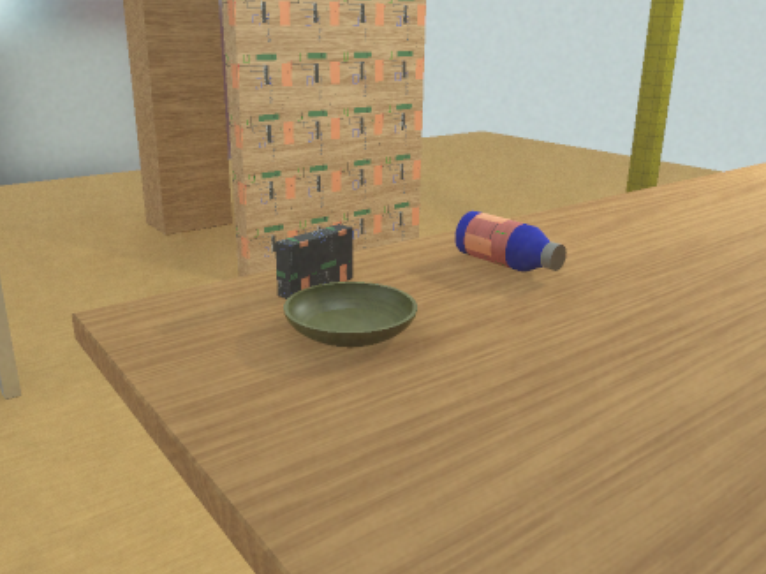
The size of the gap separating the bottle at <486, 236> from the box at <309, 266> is 14.5 centimetres.
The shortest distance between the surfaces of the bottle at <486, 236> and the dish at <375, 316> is 16.8 centimetres.
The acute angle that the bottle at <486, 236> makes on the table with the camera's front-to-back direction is 42 deg.
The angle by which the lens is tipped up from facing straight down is 69 deg.
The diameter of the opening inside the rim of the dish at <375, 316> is 11.6 centimetres.
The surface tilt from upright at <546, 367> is 90 deg.
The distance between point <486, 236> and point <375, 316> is 20.4 centimetres.
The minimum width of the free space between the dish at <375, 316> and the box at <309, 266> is 2.8 centimetres.
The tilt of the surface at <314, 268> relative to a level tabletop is 90 deg.
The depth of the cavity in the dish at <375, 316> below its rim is 2.1 centimetres.
